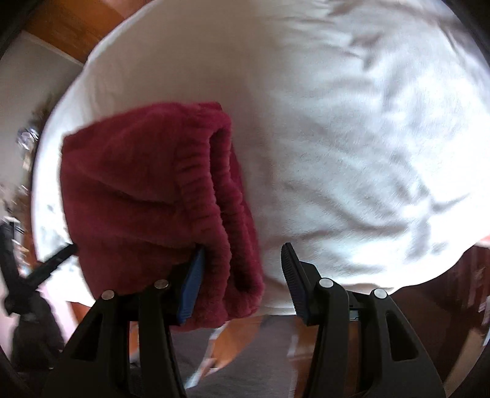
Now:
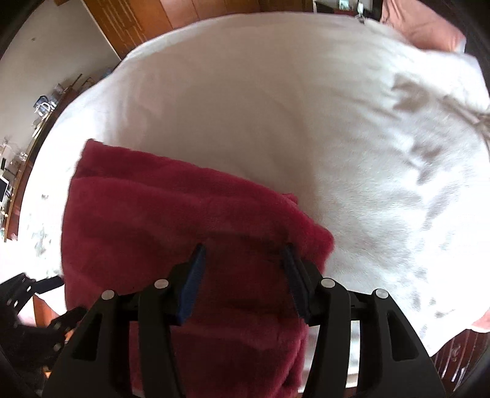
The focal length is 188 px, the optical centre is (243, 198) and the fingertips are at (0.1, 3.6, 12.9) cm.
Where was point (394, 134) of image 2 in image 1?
[327, 34]
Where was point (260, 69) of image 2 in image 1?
[195, 22]
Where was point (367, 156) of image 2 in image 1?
[299, 56]
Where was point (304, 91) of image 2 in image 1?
[235, 26]
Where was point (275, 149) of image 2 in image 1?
[211, 76]
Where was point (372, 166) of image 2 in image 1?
[305, 63]
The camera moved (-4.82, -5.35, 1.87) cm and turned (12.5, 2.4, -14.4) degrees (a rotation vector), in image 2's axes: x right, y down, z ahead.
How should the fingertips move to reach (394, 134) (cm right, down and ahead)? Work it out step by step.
Same point in image 1: (327, 34)
Lens distortion: too large to triangulate
Depth ≈ 16.5 cm
Right of the camera ≈ 18.6 cm
Down from the camera ≈ -7.8 cm
From the fingertips = (right, down, depth) − fingertips = (18.6, -7.8, 16.5) − (0.1, 3.6, 12.9) = (18.5, -11.4, 3.6) cm
If I closed now, would that point be between the fingertips? no
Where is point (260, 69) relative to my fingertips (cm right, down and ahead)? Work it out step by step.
Same point in image 1: (195, 22)
Lens distortion: too large to triangulate
Depth ≈ 24.1 cm
Right of the camera ≈ 2.7 cm
Down from the camera ≈ -20.0 cm
From the fingertips = (right, down, depth) − fingertips = (2.7, -20.0, 24.1) − (0.1, 3.6, 12.9) = (2.6, -23.6, 11.2) cm
If I closed now, would that point be between the fingertips? no
